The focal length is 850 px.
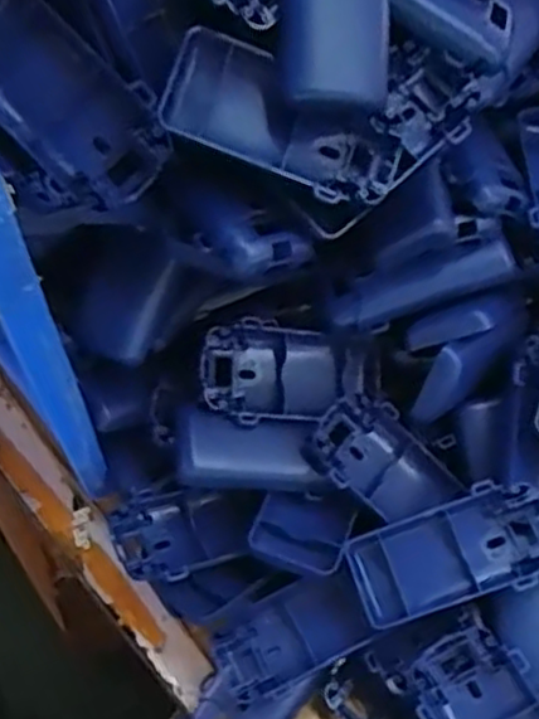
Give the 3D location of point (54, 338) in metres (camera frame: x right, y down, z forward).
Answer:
(-0.090, -0.008, 0.352)

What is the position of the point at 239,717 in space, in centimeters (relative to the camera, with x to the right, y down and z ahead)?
(-1.5, 17.7, 40.2)

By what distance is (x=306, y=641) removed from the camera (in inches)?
16.02

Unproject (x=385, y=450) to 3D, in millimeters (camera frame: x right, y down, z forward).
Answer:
(60, 48, 435)

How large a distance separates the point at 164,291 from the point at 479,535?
0.191m

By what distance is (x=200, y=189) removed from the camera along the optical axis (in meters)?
0.362

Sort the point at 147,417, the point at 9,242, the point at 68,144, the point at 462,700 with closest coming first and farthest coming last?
the point at 9,242, the point at 68,144, the point at 462,700, the point at 147,417

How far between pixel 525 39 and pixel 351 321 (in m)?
0.152

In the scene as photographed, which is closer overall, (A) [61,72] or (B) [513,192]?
(A) [61,72]

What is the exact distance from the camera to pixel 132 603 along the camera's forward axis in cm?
45.0

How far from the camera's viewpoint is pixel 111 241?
0.386 metres

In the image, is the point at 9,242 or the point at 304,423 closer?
the point at 9,242

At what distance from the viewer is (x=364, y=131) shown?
36.0 centimetres

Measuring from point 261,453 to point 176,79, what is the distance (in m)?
0.177

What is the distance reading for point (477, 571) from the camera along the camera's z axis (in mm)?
395

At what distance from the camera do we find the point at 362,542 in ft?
1.331

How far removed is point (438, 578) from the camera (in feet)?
1.301

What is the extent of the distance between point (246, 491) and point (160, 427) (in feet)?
0.197

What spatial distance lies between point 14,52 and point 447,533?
28.1 centimetres

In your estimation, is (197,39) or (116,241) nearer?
(197,39)

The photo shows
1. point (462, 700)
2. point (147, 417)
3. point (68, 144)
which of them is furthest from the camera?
point (147, 417)

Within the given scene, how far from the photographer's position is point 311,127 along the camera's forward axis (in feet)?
1.161

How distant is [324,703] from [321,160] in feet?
0.841
